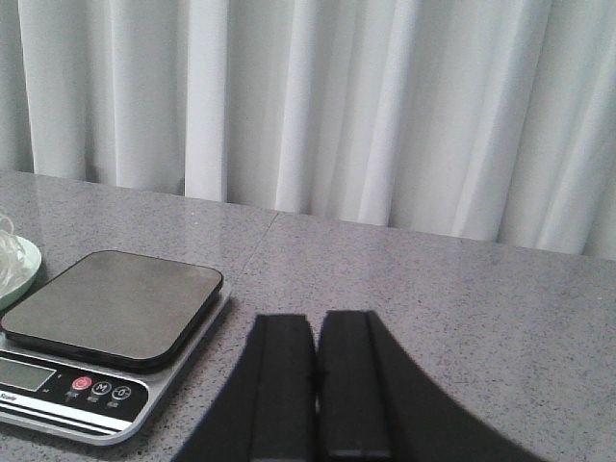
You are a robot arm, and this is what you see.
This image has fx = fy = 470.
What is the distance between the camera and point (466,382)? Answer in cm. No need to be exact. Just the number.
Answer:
40
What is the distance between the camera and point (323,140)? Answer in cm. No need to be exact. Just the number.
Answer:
72
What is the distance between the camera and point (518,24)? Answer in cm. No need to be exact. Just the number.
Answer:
60
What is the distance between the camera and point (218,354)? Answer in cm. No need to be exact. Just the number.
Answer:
40
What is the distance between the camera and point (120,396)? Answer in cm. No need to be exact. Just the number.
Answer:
32
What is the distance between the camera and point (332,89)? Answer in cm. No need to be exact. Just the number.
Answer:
69
